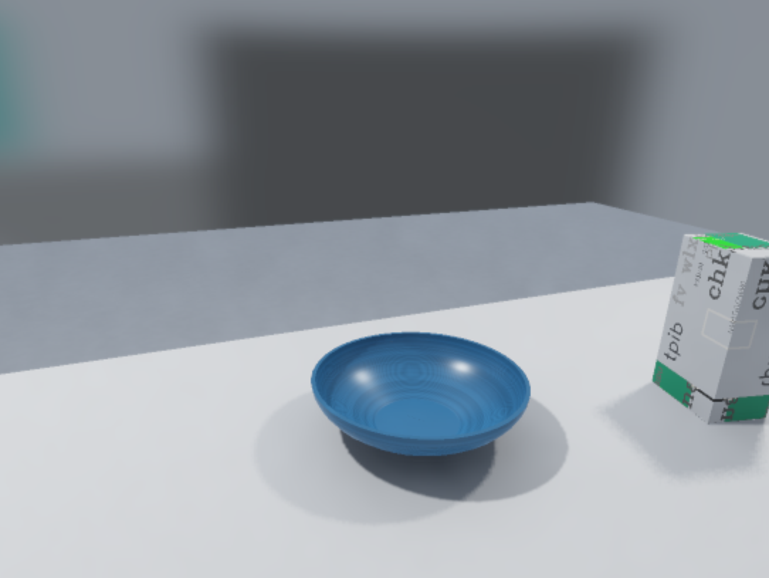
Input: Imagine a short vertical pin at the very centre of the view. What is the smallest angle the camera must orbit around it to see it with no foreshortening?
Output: 19 deg.
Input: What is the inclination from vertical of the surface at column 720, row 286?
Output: 0 deg.
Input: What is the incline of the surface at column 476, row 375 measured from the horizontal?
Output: 40 deg.
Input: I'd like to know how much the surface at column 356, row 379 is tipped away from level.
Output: 36 deg.
